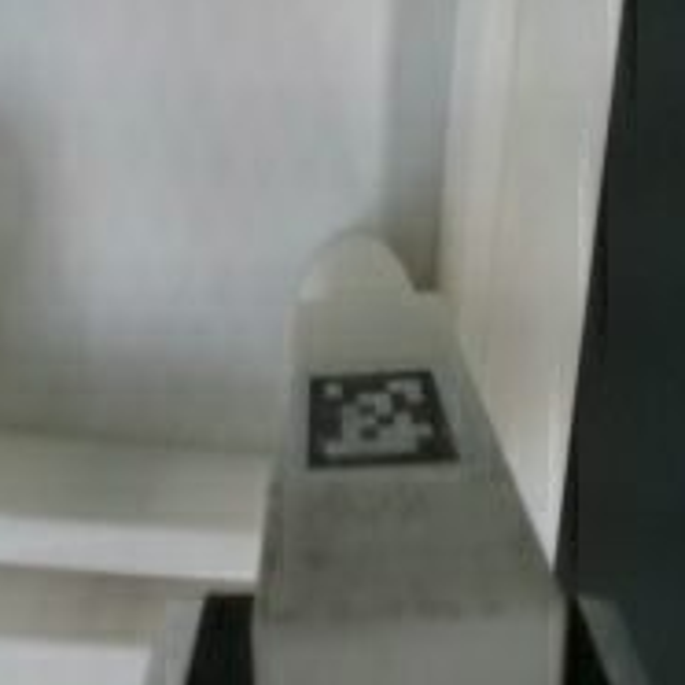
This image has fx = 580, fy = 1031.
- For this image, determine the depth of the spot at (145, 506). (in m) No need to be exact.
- 0.13 meters
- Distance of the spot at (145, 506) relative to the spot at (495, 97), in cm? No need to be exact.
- 9 centimeters
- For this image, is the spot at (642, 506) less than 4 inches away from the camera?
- no
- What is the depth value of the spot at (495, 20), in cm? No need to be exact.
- 11 centimeters
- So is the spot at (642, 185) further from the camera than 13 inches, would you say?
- no
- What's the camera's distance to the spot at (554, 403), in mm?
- 125 millimeters
